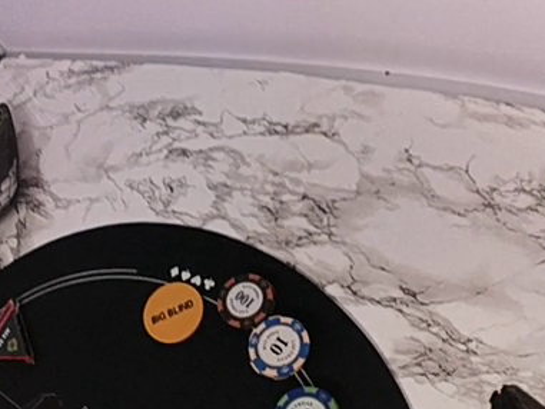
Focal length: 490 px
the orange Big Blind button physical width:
48 mm.
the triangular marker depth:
370 mm.
